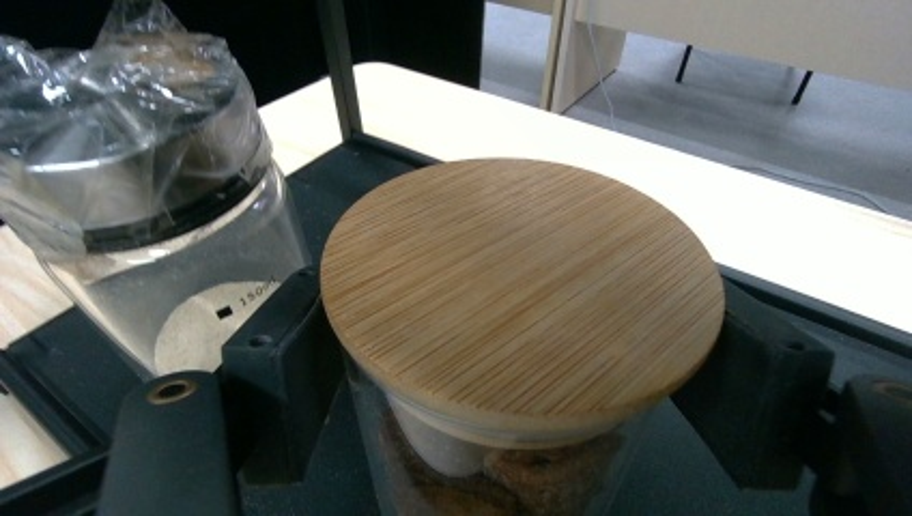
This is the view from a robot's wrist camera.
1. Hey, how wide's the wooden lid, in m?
around 0.057m
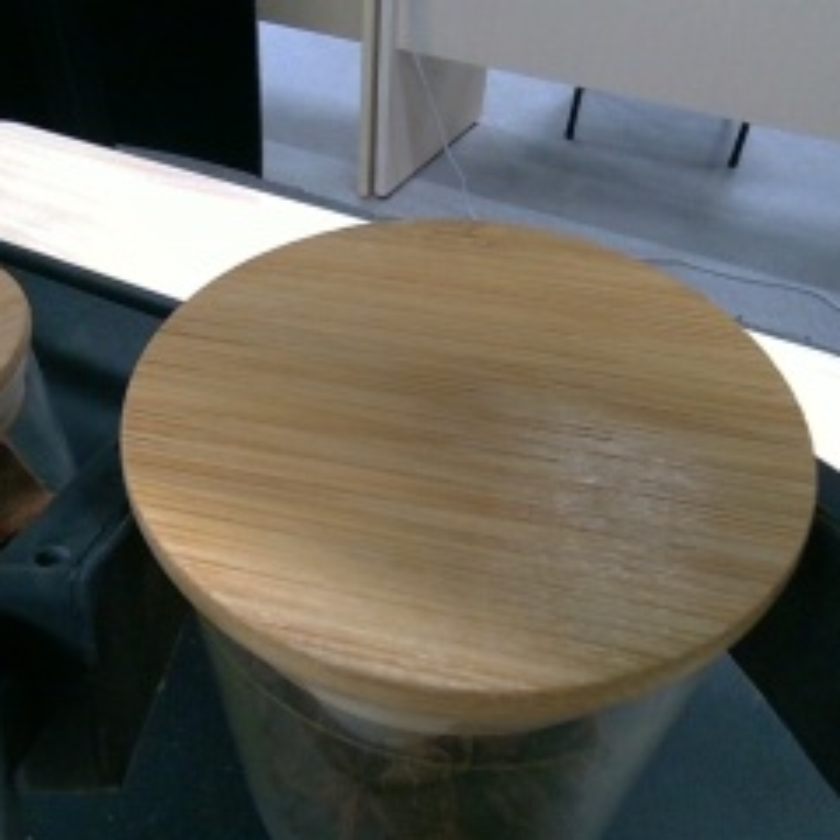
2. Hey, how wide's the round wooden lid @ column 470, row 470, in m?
around 0.054m
